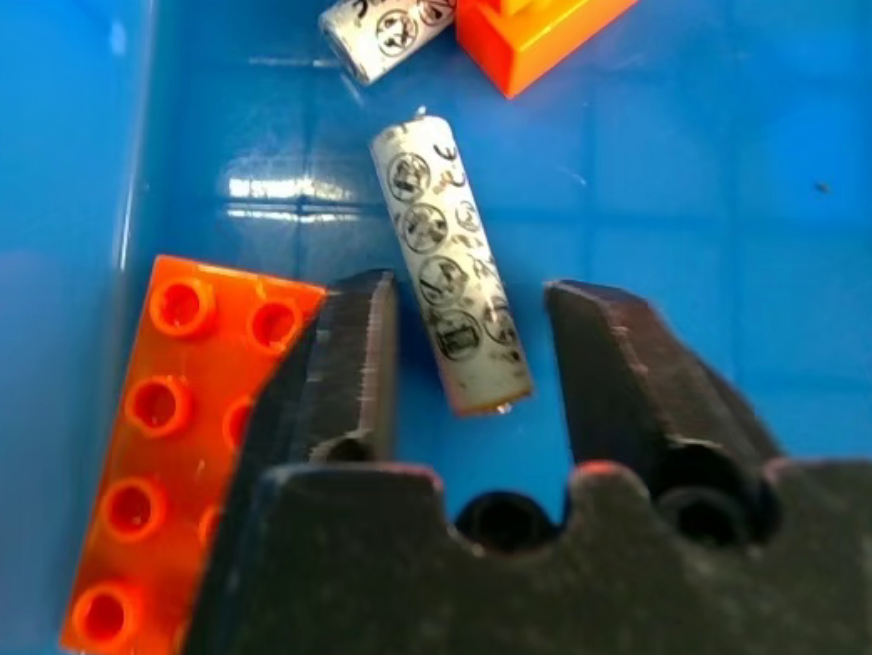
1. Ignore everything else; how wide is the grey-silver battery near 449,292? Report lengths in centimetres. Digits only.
1.4
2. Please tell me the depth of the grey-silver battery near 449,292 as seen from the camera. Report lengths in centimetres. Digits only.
10.6
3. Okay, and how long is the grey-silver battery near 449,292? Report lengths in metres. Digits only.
0.049
